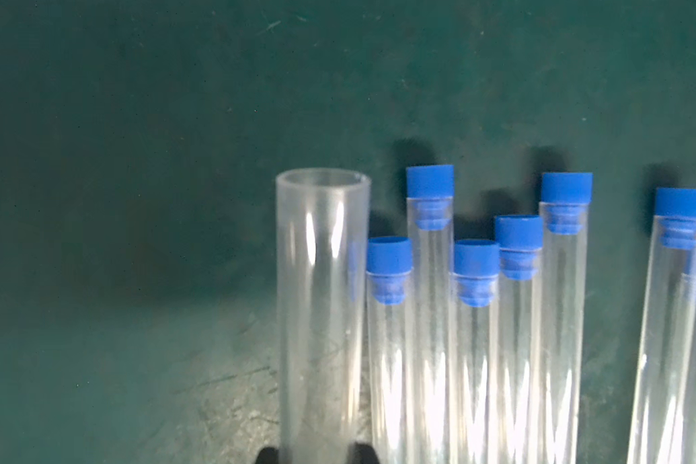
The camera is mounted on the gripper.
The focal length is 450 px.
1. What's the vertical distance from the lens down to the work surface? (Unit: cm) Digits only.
15
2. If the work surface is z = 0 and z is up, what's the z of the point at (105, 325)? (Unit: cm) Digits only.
0
